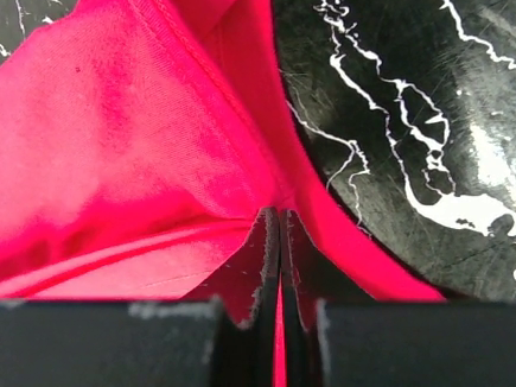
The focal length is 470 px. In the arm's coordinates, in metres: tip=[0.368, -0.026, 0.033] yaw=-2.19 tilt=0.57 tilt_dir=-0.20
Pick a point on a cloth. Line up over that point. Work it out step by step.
Cloth: at (115, 162)
Going straight down, the gripper lands at: (285, 209)
Offset right in the image ≈ -0.060 m
Offset up in the image ≈ 0.014 m
Image right, in the arm's axes = (cos(yaw), sin(yaw)) = (cos(-2.19), sin(-2.19)) = (-0.580, -0.814)
Image up, in the arm's axes = (-sin(yaw), cos(yaw)) = (0.814, -0.580)
Move = offset right · image right + offset up · image up = -0.060 · (-0.580, -0.814) + 0.014 · (0.814, -0.580) = (0.046, 0.041) m
Target = tip + move = (0.368, -0.026) + (0.046, 0.041) = (0.414, 0.015) m
Length of the move = √(0.046² + 0.041²) = 0.062 m
Lined up before moving (within 0.02 m)? 0.062 ≥ 0.02, so no
